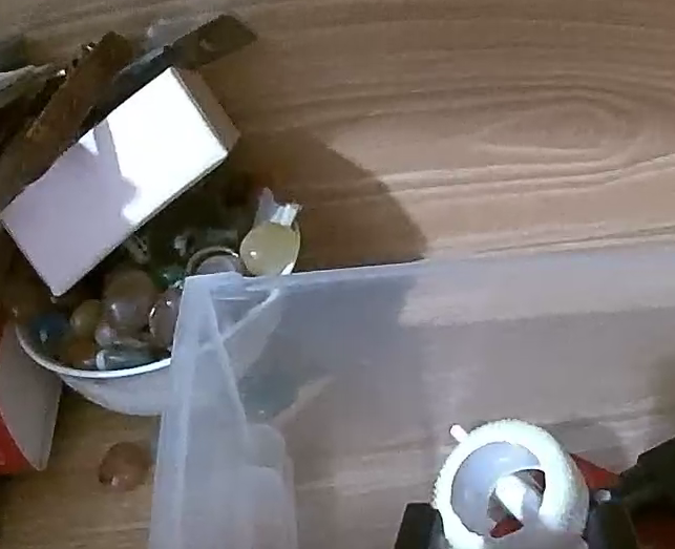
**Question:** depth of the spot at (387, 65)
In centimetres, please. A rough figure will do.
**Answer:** 25 centimetres

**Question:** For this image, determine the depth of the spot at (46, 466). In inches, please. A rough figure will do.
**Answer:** 9 inches

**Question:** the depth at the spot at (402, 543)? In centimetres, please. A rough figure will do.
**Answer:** 10 centimetres

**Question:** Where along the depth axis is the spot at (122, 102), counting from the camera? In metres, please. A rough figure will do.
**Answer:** 0.18 metres

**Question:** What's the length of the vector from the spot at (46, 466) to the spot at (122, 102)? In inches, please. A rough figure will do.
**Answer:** 5 inches

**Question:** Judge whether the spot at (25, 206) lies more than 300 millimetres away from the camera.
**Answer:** No

